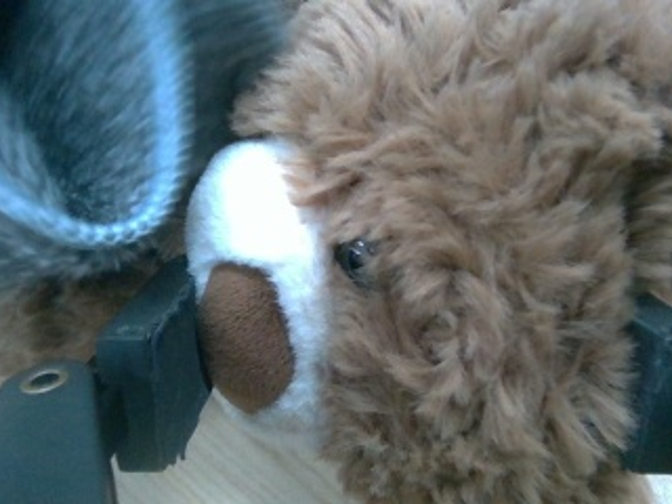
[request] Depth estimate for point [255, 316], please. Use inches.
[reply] 3.2 inches
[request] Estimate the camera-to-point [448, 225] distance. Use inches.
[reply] 2.7 inches
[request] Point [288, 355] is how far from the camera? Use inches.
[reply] 3.2 inches
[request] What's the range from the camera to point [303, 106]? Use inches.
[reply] 3.0 inches
